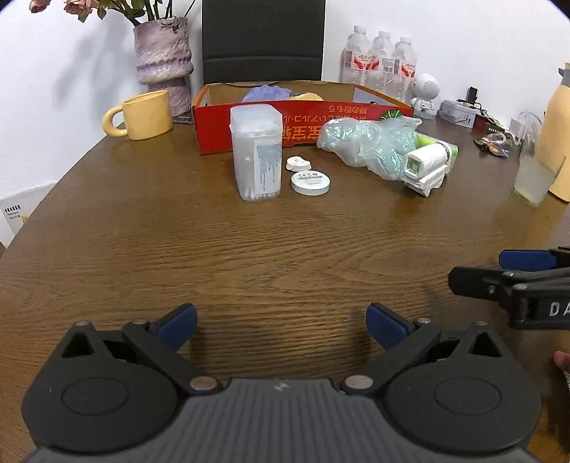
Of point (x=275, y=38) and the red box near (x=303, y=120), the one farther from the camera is point (x=275, y=38).
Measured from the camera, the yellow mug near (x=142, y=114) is 38.2cm away.
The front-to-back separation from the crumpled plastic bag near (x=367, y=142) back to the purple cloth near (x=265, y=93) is 13.8cm.
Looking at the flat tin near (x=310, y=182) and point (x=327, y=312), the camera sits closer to point (x=327, y=312).
